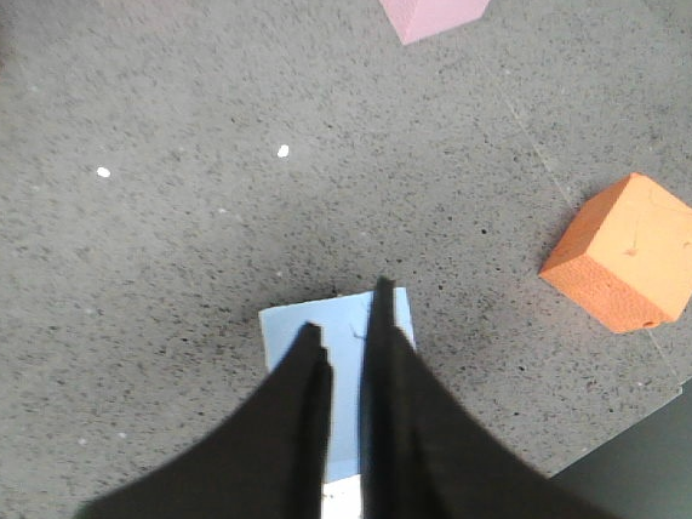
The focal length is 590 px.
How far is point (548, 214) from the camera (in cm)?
38.6
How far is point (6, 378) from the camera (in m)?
0.317
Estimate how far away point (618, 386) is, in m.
0.361
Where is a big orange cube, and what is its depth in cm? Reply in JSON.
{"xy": [630, 258], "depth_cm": 31.8}
